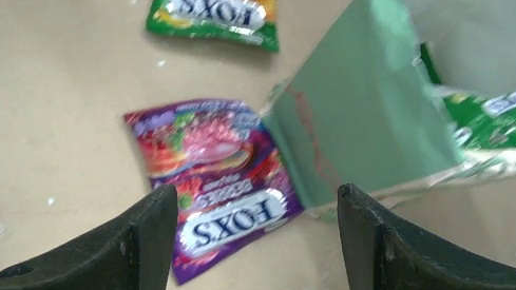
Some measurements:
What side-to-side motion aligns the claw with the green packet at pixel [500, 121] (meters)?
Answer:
0.151 meters to the right.
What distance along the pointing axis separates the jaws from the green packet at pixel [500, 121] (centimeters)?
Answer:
9.2 centimeters.
